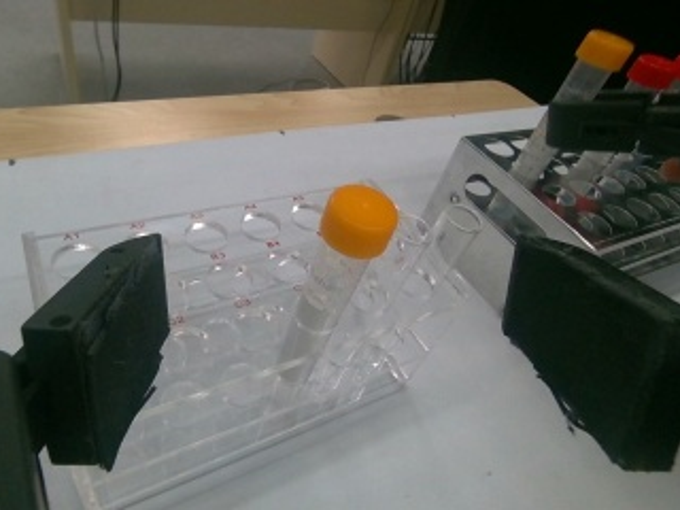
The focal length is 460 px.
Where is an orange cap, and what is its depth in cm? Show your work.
Position in the image: (360, 217)
Opposite edges: (325, 208), (392, 235)
Size in pixels = √((392 - 325)² + (235 - 208)²) = 72 px
True size ≈ 2.0 cm
Depth = focal length · true size / size in pixels = 460 · 2.0 / 72 = 12.8 cm
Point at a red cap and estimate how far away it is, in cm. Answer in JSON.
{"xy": [653, 69], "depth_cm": 24.7}
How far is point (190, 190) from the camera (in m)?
0.312
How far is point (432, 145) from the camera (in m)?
0.419
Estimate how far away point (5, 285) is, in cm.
23.2
